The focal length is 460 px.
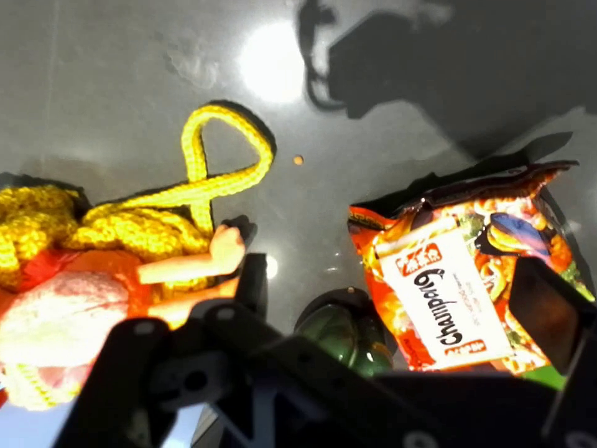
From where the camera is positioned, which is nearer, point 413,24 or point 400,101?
point 413,24

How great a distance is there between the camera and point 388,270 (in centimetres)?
29.6

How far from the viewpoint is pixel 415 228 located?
28.9 cm

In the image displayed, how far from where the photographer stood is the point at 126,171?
0.334m

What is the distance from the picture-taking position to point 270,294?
0.364 m

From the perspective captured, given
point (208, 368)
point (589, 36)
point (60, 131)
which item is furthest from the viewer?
point (60, 131)

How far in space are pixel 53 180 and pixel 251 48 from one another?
181 millimetres

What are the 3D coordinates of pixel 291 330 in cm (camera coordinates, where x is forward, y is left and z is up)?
(37.5, 0.5, -8.7)

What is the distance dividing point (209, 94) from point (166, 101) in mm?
30

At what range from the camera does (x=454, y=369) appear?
336 millimetres

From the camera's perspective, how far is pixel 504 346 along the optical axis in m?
0.319

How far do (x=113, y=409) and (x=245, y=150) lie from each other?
9.72 inches

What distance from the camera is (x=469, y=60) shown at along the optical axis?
27.3 centimetres

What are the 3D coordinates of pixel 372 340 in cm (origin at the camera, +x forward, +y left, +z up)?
(32.4, -5.3, -8.3)

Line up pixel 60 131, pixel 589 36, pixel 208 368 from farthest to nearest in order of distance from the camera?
pixel 60 131 → pixel 589 36 → pixel 208 368

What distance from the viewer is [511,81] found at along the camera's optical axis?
276mm

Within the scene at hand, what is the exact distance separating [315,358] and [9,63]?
1.050 ft

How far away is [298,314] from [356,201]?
0.356ft

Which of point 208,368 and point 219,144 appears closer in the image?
point 208,368

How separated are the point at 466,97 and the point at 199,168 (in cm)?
18.2

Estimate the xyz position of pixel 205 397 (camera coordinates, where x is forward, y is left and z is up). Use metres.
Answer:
(0.115, 0.023, -0.044)

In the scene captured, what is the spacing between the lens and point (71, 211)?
34.0 cm

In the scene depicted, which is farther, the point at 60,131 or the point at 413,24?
the point at 60,131
